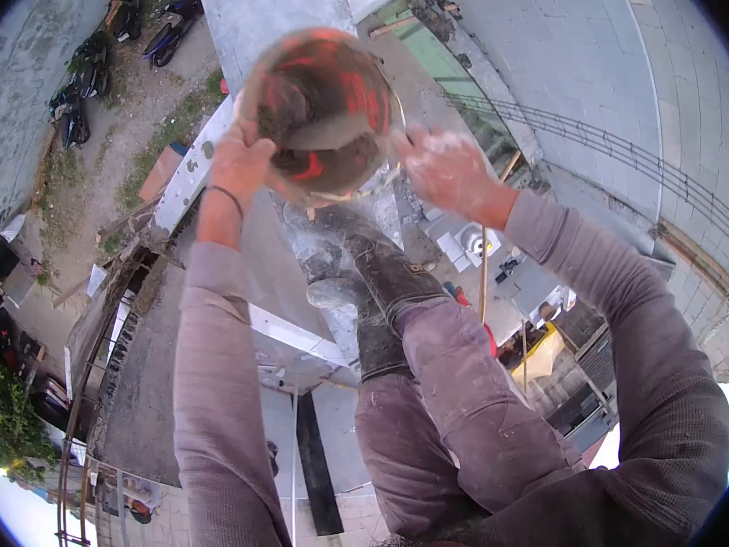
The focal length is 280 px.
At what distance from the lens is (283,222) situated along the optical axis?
2.236 feet

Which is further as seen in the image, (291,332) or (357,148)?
(291,332)

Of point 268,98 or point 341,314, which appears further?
point 341,314

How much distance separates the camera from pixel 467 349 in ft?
1.277

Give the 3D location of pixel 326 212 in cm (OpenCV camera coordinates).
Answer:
(-9.0, -14.3, 64.5)

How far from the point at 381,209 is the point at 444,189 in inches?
17.48

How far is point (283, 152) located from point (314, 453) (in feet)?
13.085

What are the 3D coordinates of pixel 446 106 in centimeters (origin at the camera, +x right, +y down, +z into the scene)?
(83.3, -166.5, 237.0)

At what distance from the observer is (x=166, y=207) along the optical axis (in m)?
0.596

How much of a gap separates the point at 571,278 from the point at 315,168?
0.460 m

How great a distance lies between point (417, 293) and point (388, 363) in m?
0.218

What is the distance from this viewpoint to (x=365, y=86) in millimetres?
432

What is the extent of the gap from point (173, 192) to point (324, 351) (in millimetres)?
776

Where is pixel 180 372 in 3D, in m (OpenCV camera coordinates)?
(-0.173, 0.095, 0.211)

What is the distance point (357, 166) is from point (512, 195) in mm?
308

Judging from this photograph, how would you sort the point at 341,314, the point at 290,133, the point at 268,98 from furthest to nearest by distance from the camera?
the point at 341,314, the point at 290,133, the point at 268,98

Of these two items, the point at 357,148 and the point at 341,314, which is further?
the point at 341,314

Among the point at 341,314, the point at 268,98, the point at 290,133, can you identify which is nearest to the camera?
the point at 268,98

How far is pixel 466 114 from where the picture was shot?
358.4 centimetres

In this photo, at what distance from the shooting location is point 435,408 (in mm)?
353

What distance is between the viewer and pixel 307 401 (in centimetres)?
397.0

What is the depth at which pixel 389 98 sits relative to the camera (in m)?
0.434

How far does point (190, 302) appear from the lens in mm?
226
